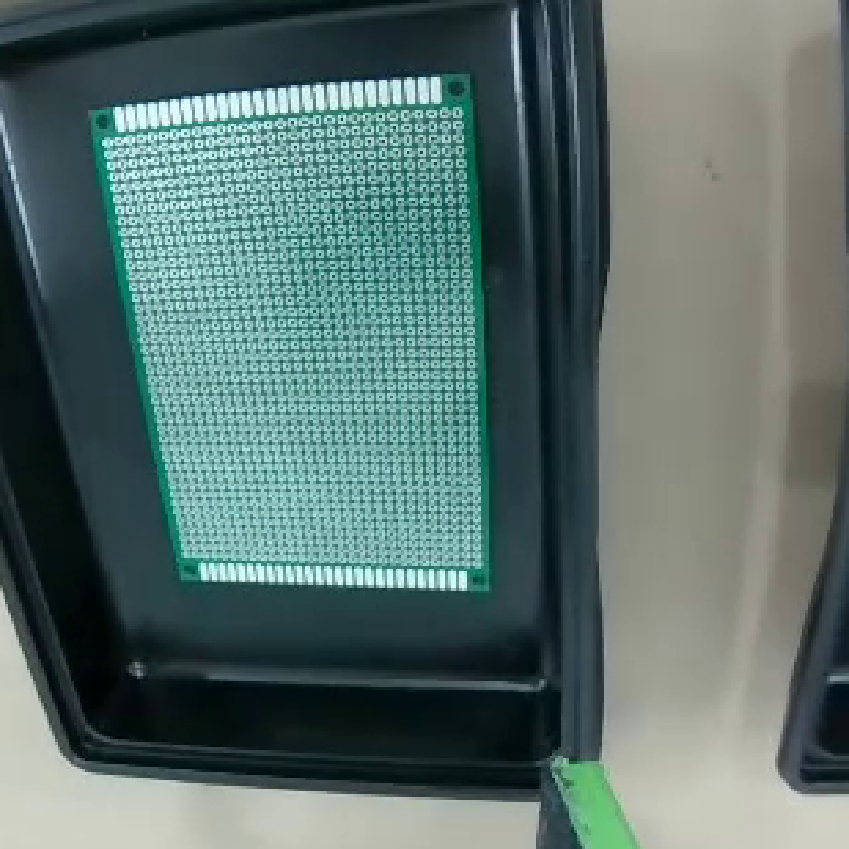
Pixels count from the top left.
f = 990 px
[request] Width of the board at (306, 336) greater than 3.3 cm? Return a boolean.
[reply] True
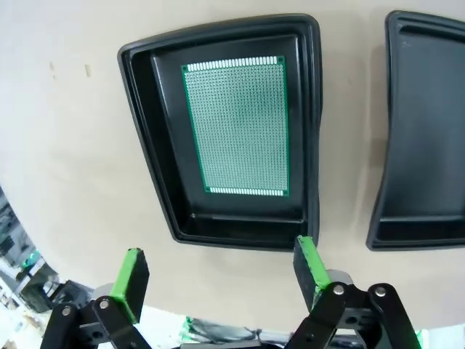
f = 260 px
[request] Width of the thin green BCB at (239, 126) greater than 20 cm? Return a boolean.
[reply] False
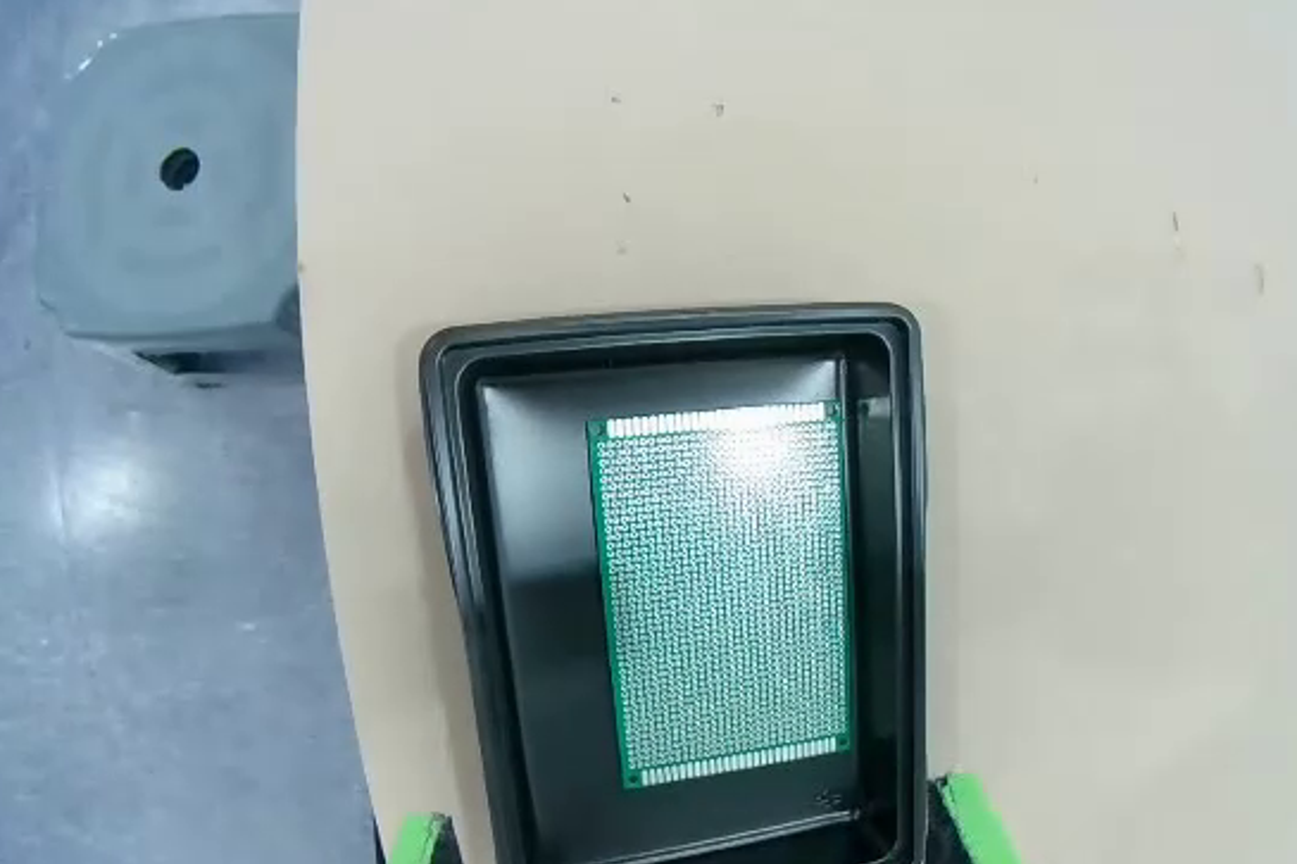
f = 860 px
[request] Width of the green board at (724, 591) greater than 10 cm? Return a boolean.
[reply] False
